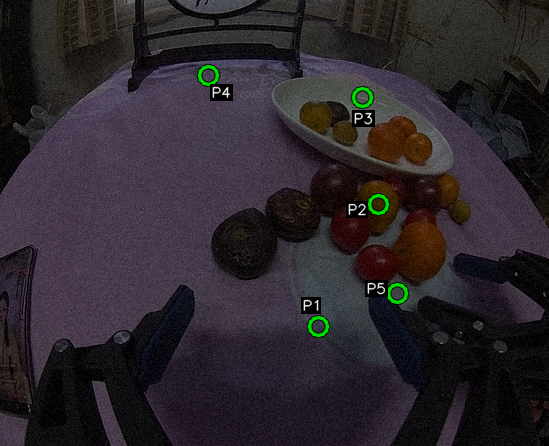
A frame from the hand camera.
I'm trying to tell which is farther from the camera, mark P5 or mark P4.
Mark P4
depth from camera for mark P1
~13.7 centimeters
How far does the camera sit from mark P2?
~17.1 centimeters
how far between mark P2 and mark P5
~6.9 centimeters
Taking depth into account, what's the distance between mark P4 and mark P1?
~45.8 centimeters
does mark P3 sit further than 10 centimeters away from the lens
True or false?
True
